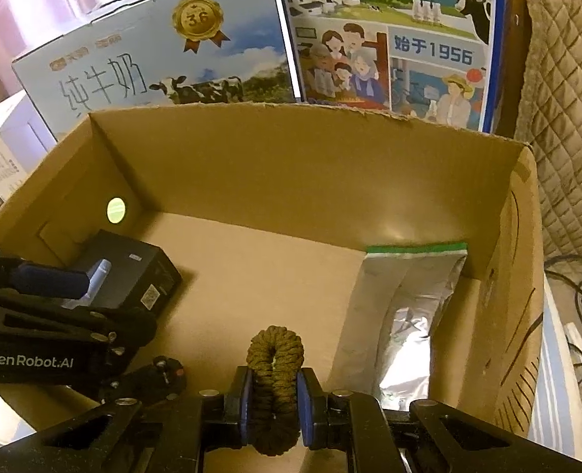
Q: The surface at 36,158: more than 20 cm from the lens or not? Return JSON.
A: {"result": true}
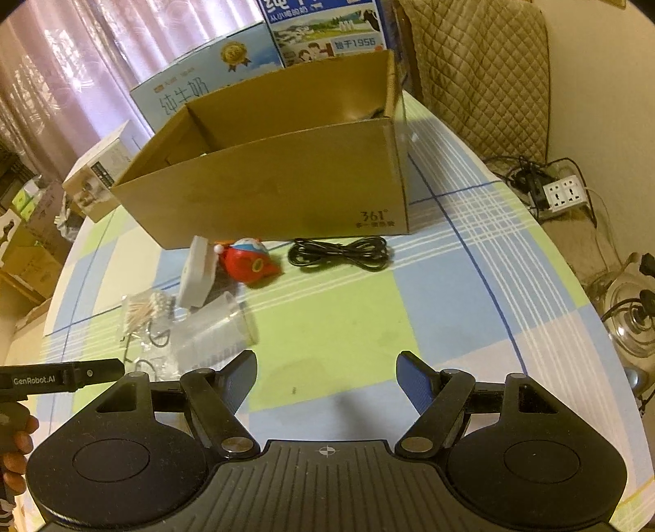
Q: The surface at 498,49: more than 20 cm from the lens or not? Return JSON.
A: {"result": true}
